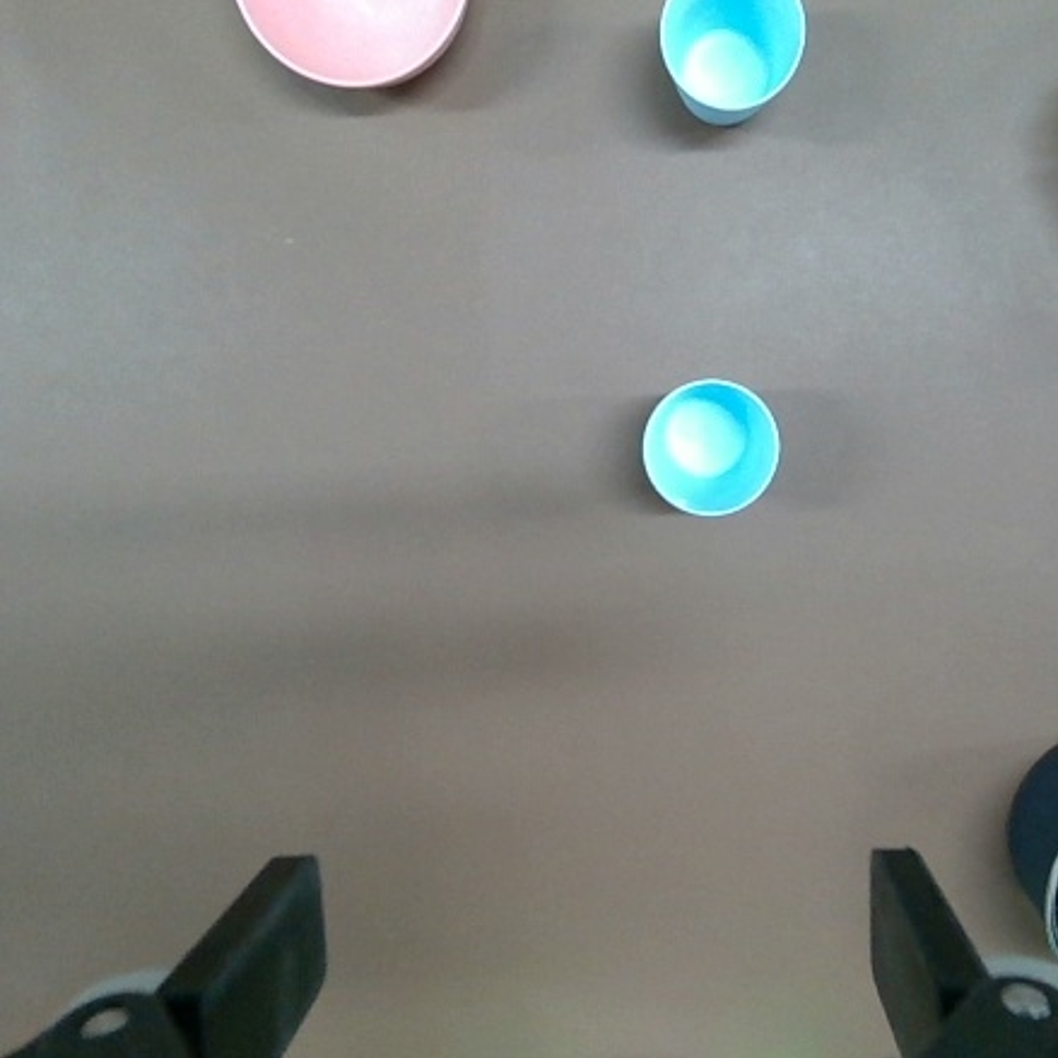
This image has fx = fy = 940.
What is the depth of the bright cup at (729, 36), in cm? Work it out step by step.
Physical size ≈ 8.3 cm
Opposite edges: (667, 68), (801, 1)
Size in the image = √((801 - 667)² + (68 - 1)²) = 150 px
Depth = focal length · physical size / size in the image = 940 · 8.3 / 150 = 52.0 cm
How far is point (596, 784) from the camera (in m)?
0.652
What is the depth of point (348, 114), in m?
0.574
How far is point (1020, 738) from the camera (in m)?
0.641
